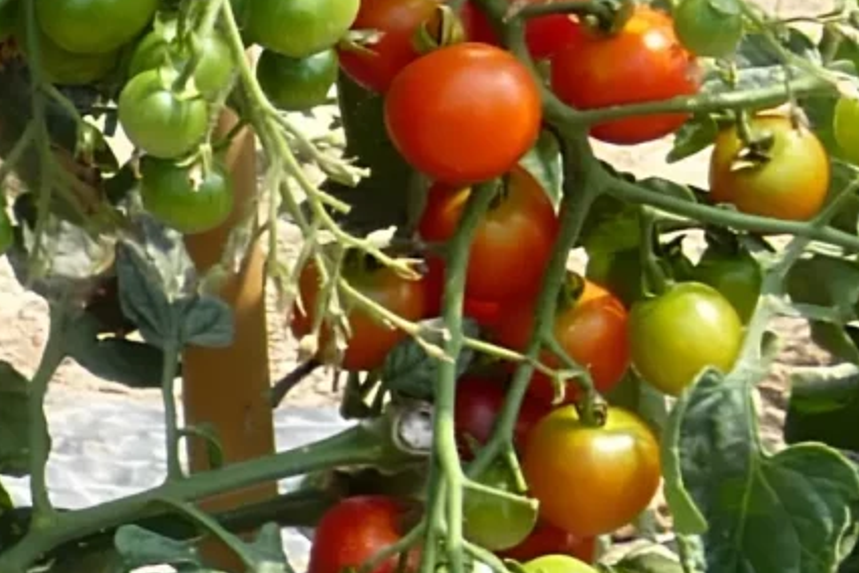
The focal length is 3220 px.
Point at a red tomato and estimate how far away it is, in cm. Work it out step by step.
Pixel: (464, 113)
Endpoints: (386, 122), (539, 103)
Size in pixels = sqrt((539 - 386)**2 + (122 - 103)**2) = 154 px
True size ~ 3.1 cm
Depth = focal length * true size / size in pixels = 3220 * 3.1 / 154 = 64.8 cm
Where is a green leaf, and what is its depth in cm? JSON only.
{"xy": [749, 521], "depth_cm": 64.8}
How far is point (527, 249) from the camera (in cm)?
67.0
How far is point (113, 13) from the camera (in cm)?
61.2
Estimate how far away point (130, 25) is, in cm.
61.6
